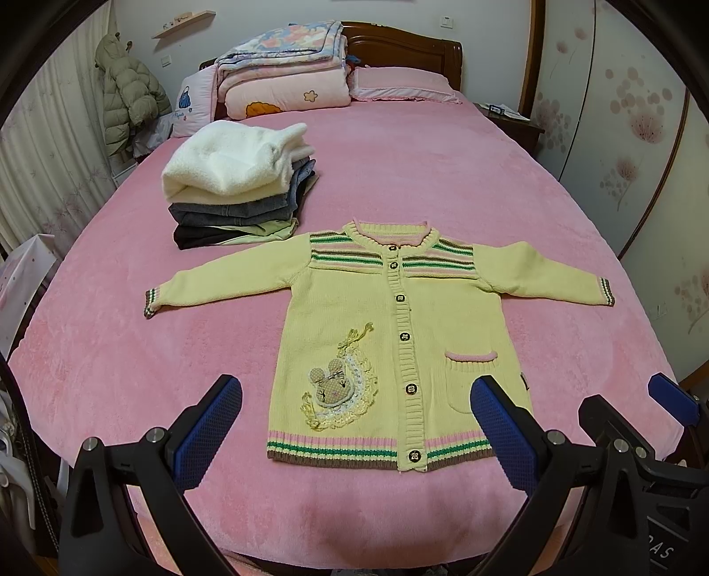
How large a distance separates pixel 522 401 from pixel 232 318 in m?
0.402

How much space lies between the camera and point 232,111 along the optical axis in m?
1.014

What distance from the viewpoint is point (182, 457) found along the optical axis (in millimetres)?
59

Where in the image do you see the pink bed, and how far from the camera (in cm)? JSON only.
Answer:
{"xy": [399, 177], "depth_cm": 60.5}

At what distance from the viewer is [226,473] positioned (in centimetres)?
23.5

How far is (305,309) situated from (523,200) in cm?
59.0

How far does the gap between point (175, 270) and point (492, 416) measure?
1.754 ft

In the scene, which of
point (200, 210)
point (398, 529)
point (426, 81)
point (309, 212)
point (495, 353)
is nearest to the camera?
point (398, 529)

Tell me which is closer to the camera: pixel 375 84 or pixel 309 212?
pixel 309 212

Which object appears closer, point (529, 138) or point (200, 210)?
point (200, 210)

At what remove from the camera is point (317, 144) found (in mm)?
761

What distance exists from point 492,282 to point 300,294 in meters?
0.285

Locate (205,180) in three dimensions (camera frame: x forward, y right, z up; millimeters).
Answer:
(397, -258, 209)

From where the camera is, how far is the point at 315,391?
0.294 metres

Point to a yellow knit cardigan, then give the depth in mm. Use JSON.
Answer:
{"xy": [399, 337], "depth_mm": 335}

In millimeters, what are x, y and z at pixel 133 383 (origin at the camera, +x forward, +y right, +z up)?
(295, -325, -123)

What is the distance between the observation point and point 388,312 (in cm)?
36.1

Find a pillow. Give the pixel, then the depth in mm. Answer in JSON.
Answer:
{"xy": [399, 84], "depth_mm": 1146}

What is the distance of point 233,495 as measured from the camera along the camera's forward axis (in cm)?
22.1

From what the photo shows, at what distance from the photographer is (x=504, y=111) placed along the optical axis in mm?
1256
